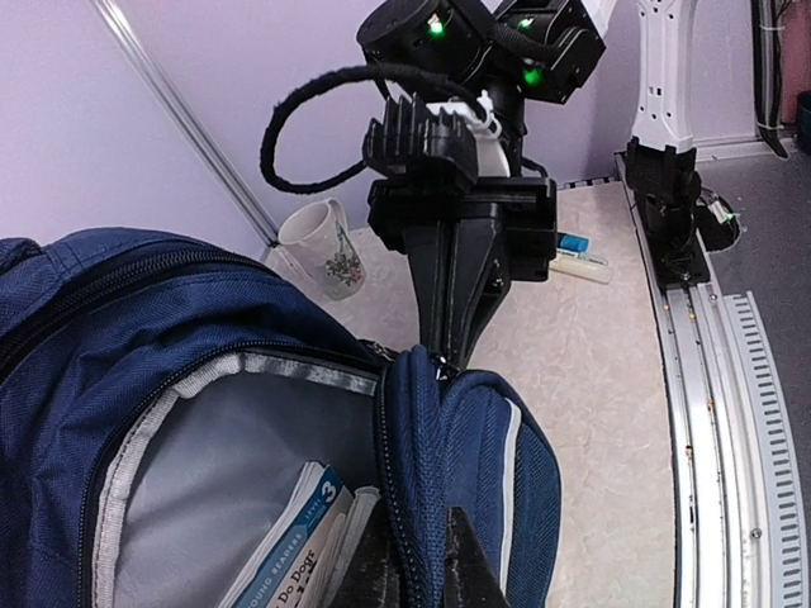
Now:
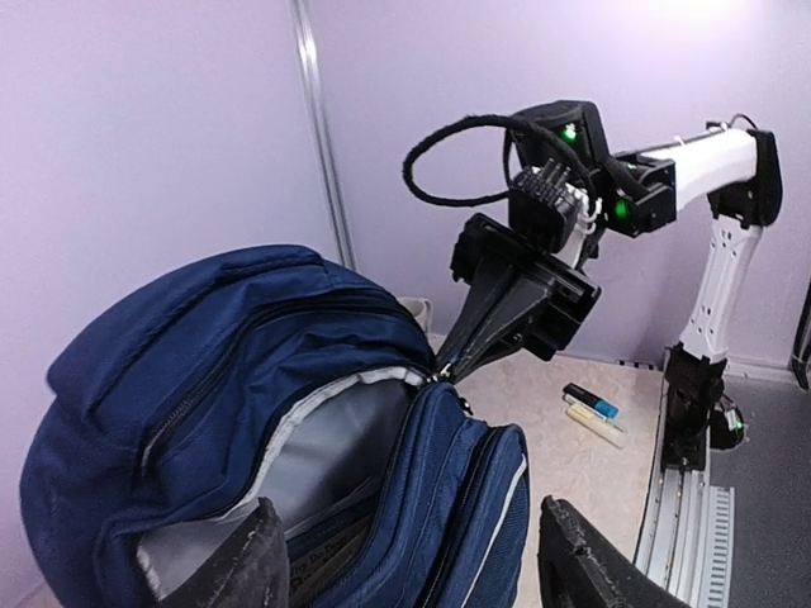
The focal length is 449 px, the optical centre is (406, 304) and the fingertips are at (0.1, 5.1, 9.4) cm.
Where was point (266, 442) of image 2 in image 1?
[91, 547]
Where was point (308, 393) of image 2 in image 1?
[118, 446]
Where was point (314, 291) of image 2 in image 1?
[39, 301]
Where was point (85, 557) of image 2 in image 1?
out of view
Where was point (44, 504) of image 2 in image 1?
out of view
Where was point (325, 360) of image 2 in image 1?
[114, 389]
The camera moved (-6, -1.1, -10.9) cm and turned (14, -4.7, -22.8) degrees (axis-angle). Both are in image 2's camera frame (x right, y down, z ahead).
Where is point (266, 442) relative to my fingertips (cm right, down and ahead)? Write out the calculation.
Match in image 1: (91, 547)
Lens distortion: too large to triangulate
Depth ≈ 19.9 cm
Right of the camera ≈ -6.6 cm
Down from the camera ≈ 6.5 cm
Offset = (right, down, depth) − fingertips = (-6.6, 6.5, 19.9) − (0.1, 5.1, 9.4) = (-6.7, 1.4, 10.5) cm
Would the fingertips close on that exact spot? no
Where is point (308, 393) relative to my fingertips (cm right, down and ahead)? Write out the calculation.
Match in image 1: (118, 446)
Lens distortion: too large to triangulate
Depth ≈ 22.6 cm
Right of the camera ≈ -5.1 cm
Down from the camera ≈ 4.6 cm
Offset = (right, down, depth) − fingertips = (-5.1, 4.6, 22.6) − (0.1, 5.1, 9.4) = (-5.2, -0.5, 13.2) cm
Would the fingertips close on that exact spot? no
